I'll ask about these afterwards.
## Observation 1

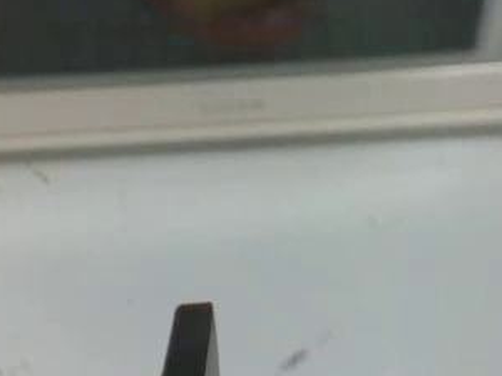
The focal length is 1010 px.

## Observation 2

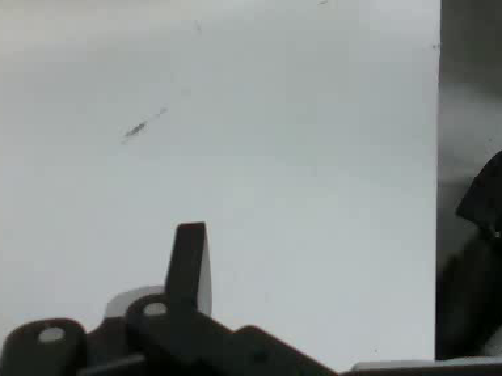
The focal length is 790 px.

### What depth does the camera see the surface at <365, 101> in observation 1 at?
26.9 inches

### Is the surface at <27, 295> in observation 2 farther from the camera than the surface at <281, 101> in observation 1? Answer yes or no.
no

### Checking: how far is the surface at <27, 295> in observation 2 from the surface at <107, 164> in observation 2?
4.6 inches

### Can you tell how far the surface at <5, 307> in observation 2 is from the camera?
22.4 inches

